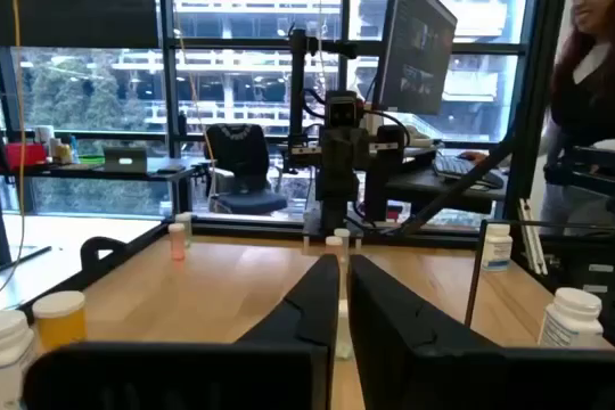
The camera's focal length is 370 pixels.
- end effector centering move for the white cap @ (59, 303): Left 27.1 cm and down 16.7 cm
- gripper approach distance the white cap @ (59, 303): 22.6 cm
